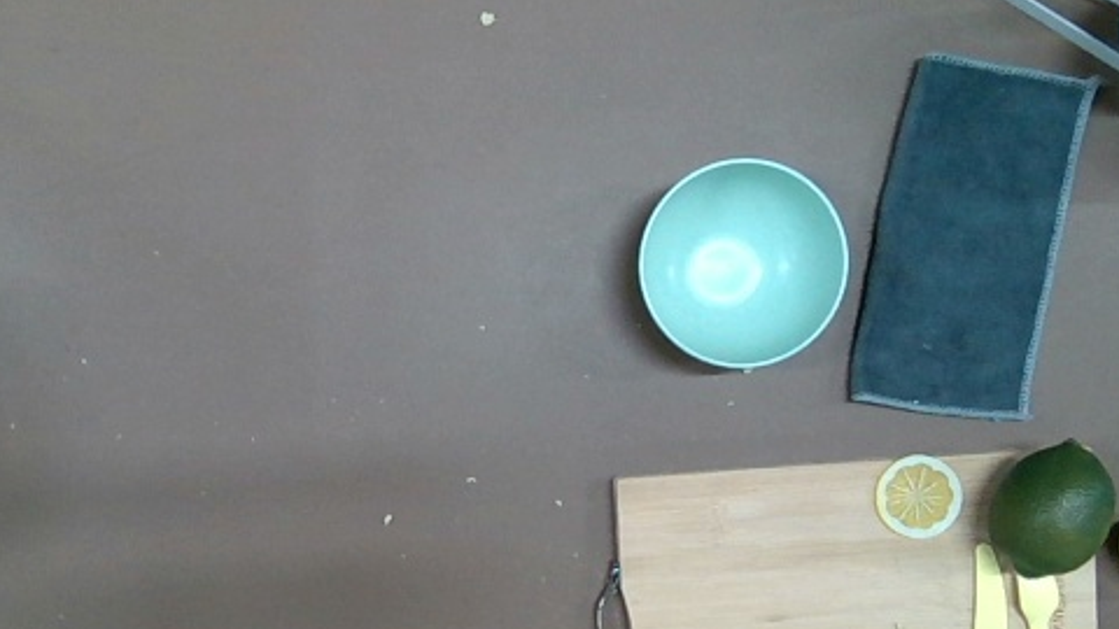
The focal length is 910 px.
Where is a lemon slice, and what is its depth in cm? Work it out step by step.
Pixel: (917, 497)
Opposite edges: (877, 496), (961, 496)
Apparent size = 961 − 877 = 84 px
Physical size ≈ 5.8 cm
Depth = focal length × physical size / apparent size = 910 × 5.8 / 84 = 62.8 cm
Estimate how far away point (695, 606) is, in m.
0.632
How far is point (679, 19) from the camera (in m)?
0.616
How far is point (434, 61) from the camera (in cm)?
62.4
